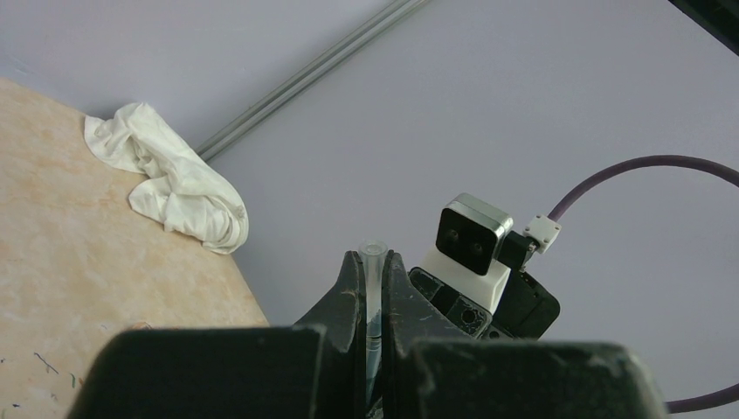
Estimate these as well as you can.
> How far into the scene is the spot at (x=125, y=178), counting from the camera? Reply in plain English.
It's roughly 556 mm from the lens.
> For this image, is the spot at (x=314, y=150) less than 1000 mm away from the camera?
Yes
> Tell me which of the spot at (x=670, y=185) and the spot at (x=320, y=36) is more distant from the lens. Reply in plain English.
The spot at (x=320, y=36) is deeper.
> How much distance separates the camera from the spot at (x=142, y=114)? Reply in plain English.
It's about 608 mm away.
